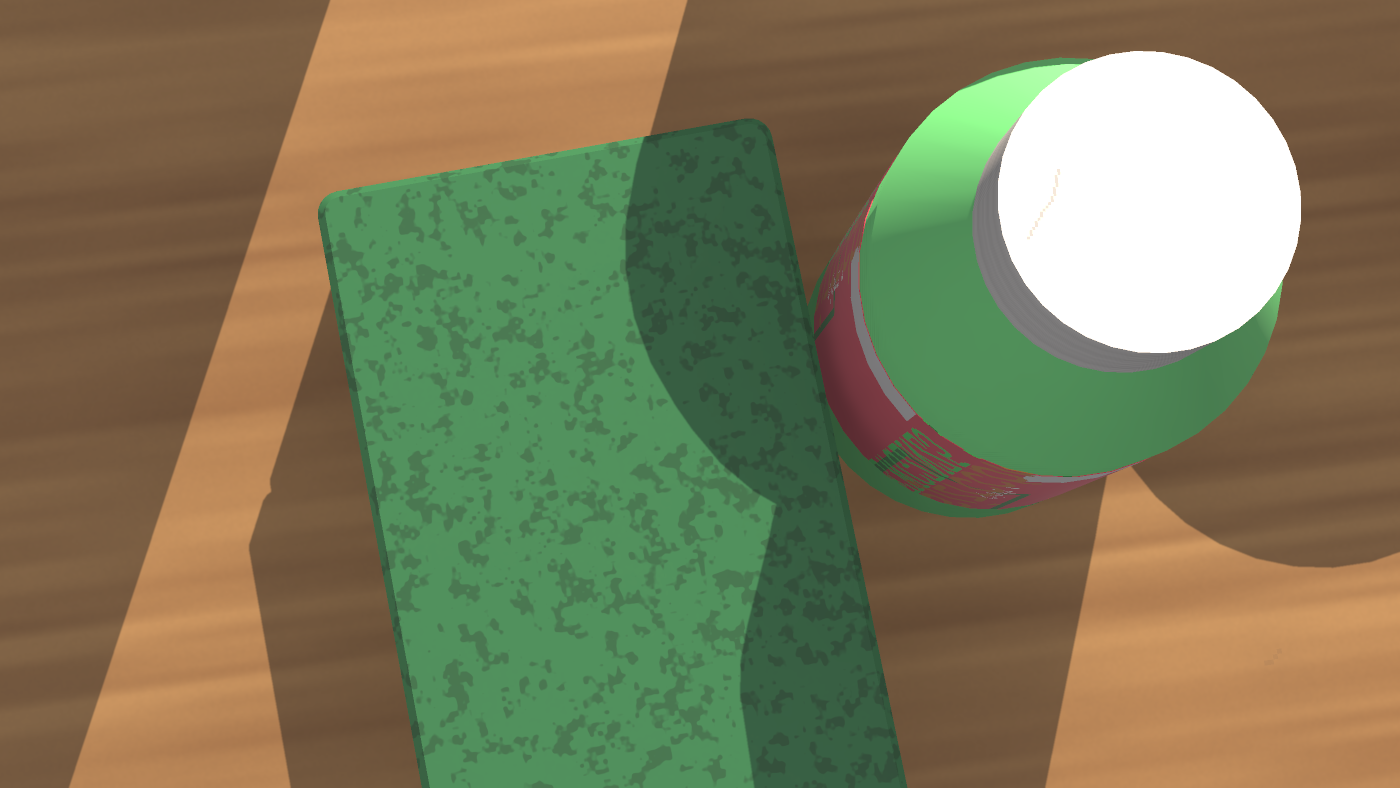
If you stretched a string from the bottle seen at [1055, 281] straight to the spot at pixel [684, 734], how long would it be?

8.5 centimeters.

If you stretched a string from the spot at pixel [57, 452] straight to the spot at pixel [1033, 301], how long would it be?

14.8 centimeters.

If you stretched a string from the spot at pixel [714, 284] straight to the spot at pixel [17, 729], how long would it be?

11.1 centimeters.

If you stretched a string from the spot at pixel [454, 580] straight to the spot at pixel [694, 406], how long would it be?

3.6 centimeters.

